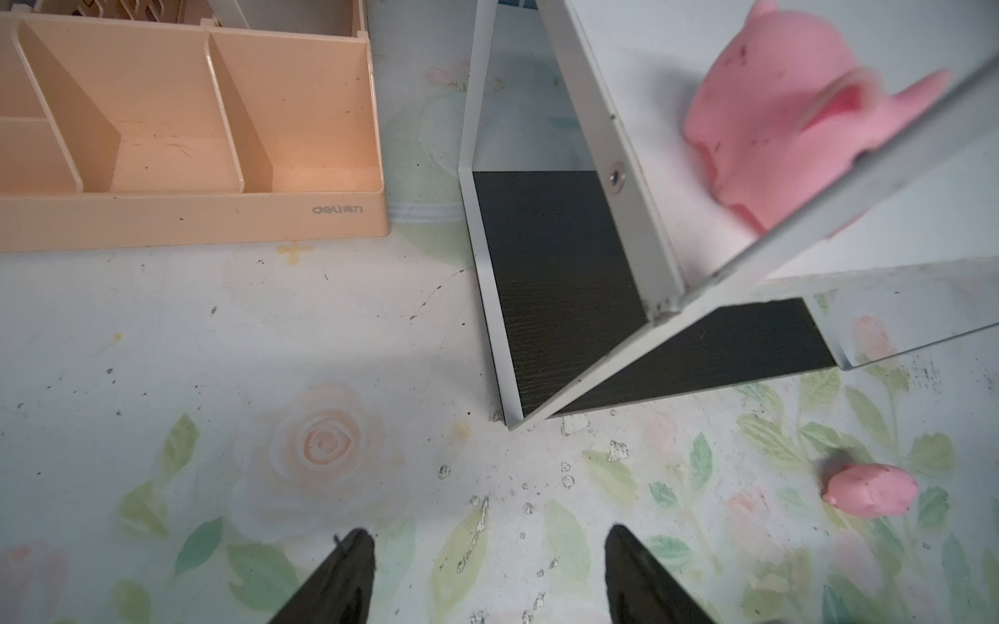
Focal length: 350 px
Query: what's the side-to-side gap from the fingers to the peach file organizer seen at (178,135)
(Unit: cm)
Result: 19.8 cm to the left
Query: up or down in the cam view to aim at the pink pig seen at (789,109)
Result: Up
Query: Is the pink pig seen at (789,109) to your left, gripper-wise? Reply YES or NO.
Result: NO
Query: How far ahead along the tool axis is the pink pig seen at (789,109) from the TCP, in cm?
Result: ~1.7 cm
Query: Determine the axial distance between the fingertips and the peach file organizer seen at (178,135). (Unit: cm)
Result: ~19.2 cm
